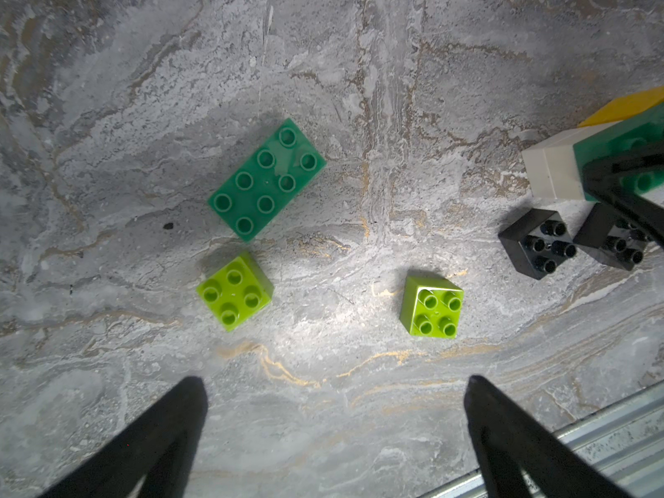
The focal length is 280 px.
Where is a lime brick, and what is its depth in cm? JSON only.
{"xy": [233, 290], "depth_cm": 16.1}
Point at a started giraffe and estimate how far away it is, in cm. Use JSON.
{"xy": [556, 172], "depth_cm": 16.9}
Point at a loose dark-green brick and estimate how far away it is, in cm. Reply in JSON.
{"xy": [266, 179], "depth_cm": 15.6}
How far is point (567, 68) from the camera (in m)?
0.182
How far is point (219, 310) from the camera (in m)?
0.161
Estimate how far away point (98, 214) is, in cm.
16.5
